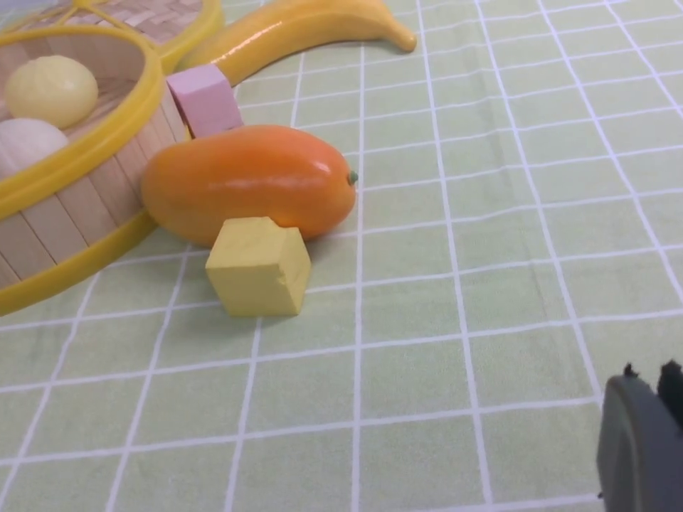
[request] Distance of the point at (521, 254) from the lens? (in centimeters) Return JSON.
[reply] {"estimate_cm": 29.9}
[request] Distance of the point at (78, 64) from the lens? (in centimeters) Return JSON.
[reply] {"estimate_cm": 45.0}
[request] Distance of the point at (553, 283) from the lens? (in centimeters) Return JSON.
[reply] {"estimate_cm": 28.2}
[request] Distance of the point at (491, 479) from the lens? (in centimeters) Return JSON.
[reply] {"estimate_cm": 22.7}
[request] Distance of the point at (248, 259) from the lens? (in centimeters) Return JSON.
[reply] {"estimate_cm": 29.6}
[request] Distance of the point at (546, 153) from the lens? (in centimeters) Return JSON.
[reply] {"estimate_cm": 34.8}
